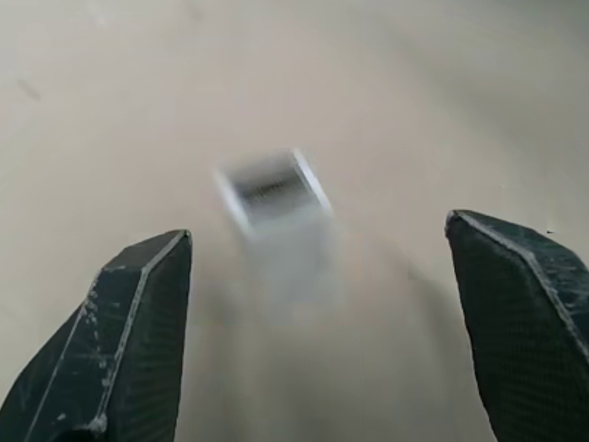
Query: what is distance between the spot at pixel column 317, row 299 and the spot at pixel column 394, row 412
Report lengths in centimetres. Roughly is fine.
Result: 3
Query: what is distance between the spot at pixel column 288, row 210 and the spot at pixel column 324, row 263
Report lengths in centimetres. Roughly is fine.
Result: 2
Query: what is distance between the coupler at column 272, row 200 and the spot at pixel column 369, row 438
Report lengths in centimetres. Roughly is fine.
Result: 5
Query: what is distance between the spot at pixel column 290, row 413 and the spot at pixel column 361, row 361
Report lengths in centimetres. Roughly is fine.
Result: 2
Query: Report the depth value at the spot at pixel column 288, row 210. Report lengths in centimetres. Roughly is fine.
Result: 12
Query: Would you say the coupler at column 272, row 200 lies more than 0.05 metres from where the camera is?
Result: yes
